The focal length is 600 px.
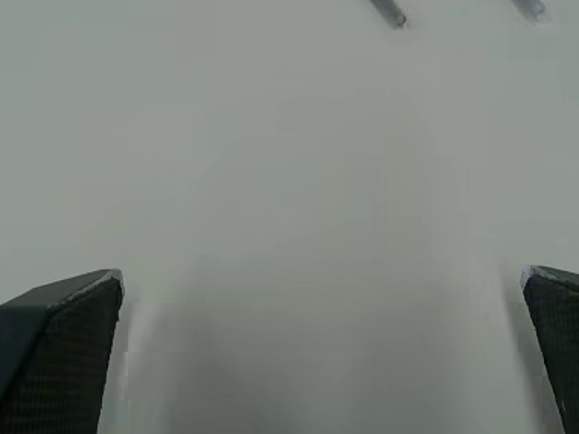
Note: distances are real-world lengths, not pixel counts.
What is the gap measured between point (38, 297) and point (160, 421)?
0.113ft

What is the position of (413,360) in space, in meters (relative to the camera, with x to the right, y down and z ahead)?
(0.021, 0.025, 0.104)

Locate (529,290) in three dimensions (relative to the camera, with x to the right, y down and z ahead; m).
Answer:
(0.038, 0.012, 0.098)

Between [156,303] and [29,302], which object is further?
[156,303]

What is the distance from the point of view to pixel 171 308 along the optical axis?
11.1 cm

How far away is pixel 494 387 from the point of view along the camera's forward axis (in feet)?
0.332

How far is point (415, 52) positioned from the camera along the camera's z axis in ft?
0.489

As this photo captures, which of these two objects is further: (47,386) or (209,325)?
(209,325)

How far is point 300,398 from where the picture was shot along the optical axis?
102 millimetres

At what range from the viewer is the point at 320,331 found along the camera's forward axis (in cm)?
10.8

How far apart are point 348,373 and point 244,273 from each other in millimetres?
27

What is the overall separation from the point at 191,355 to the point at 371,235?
4.1cm

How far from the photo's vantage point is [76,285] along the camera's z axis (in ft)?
0.279

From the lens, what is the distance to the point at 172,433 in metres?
0.099

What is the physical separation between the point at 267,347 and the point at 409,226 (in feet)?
0.119

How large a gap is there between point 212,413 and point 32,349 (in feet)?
0.140

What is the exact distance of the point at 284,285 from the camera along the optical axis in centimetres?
11.2

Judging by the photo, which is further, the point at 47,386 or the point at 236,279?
the point at 236,279

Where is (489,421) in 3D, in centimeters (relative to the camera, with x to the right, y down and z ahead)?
(3.2, 3.3, 9.9)

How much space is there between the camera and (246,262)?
0.377 feet
